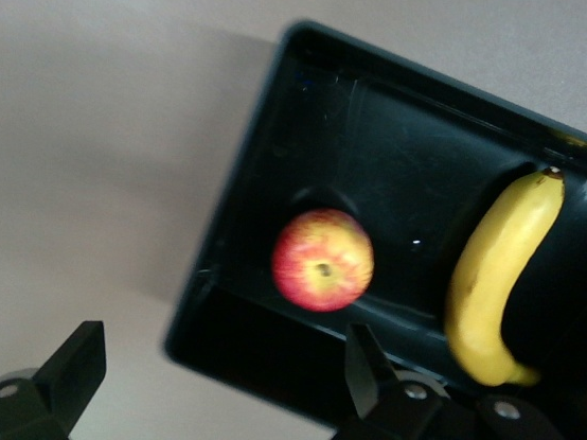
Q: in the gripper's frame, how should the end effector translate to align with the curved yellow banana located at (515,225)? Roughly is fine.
right 8 in, up 1 in
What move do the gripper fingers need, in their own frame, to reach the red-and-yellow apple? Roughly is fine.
right 2 in, up 0 in, forward 5 in
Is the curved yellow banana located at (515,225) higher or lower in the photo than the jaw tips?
higher
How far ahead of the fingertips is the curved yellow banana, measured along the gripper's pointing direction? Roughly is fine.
5 in
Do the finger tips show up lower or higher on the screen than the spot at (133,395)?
higher
